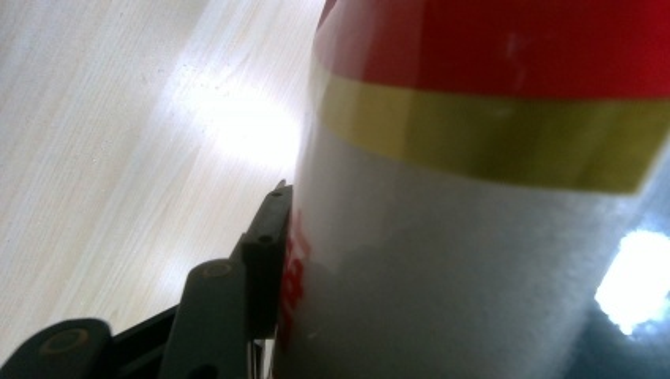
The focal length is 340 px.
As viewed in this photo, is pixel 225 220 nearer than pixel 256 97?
No

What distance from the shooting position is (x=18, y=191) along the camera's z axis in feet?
0.515

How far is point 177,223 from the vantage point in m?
0.302

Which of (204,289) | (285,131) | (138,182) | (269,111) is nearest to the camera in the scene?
(204,289)

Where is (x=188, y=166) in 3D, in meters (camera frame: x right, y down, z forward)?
(-0.118, -0.019, 0.279)

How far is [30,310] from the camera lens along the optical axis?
0.631 ft

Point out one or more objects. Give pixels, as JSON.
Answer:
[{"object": "bag", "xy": [474, 206]}]

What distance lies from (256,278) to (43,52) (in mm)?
142

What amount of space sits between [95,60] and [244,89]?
0.498 ft

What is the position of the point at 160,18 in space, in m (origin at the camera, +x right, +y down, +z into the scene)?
(-0.097, -0.095, 0.189)

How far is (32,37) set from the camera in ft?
0.445

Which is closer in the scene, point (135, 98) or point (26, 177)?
point (26, 177)

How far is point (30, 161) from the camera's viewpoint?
0.156 meters

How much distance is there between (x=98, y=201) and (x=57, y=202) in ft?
0.086

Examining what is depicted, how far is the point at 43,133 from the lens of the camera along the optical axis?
15.6 centimetres

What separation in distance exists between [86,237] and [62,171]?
0.053 m

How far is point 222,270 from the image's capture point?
0.240 feet

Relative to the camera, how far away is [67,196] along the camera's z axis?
0.182 metres
